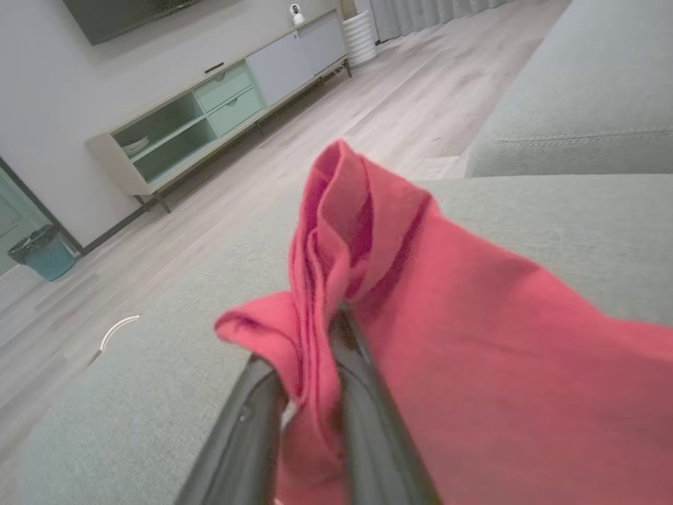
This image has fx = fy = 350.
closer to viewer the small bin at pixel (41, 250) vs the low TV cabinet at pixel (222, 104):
the small bin
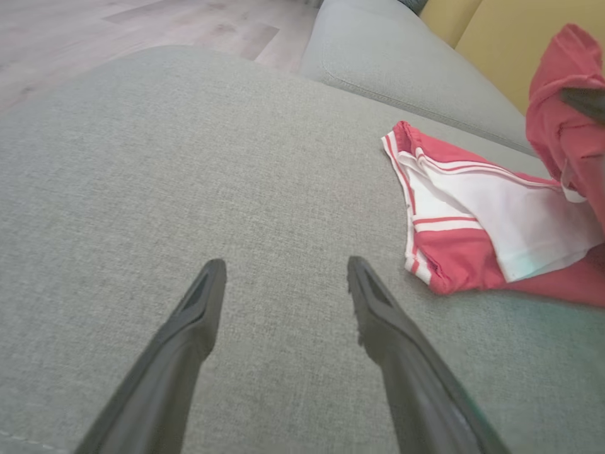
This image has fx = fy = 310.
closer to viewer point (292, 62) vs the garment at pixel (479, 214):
the garment at pixel (479, 214)
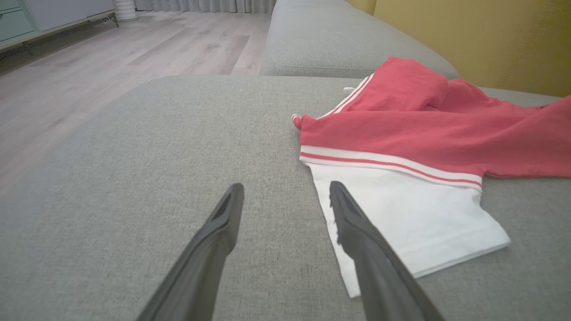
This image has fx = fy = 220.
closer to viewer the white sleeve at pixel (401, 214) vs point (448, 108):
the white sleeve at pixel (401, 214)
